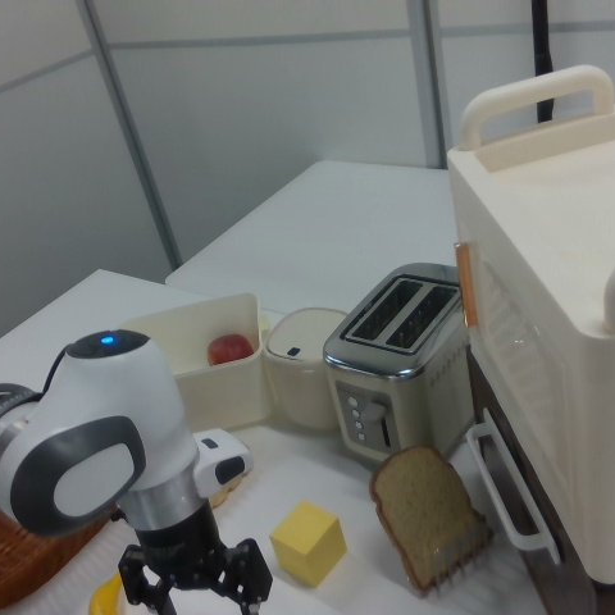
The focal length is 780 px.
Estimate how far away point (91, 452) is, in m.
0.612
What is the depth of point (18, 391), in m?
0.707
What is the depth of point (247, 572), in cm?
75.3
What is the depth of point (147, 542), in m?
0.725
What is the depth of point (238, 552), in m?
0.757
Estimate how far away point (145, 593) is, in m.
0.804
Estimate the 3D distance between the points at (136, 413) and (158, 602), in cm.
26.0
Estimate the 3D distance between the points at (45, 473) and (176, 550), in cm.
18.1
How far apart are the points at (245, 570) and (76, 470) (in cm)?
23.2
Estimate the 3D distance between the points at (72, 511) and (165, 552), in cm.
14.5
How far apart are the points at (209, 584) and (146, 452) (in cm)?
18.2
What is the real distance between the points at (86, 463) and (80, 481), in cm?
1.5
